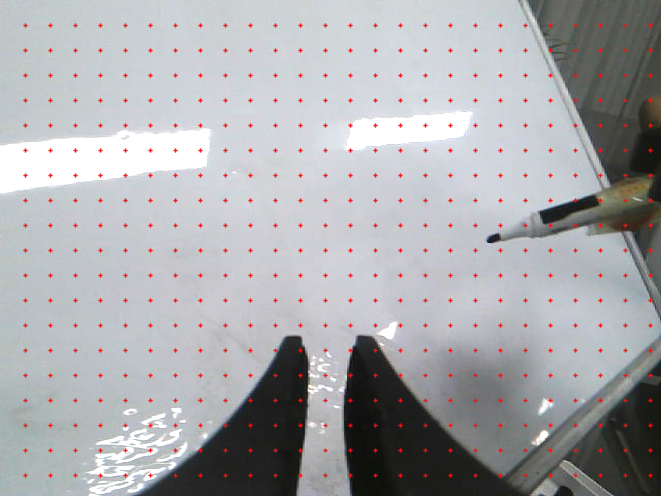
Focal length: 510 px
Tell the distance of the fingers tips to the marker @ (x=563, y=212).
Around 20.2 cm to the marker @ (x=563, y=212).

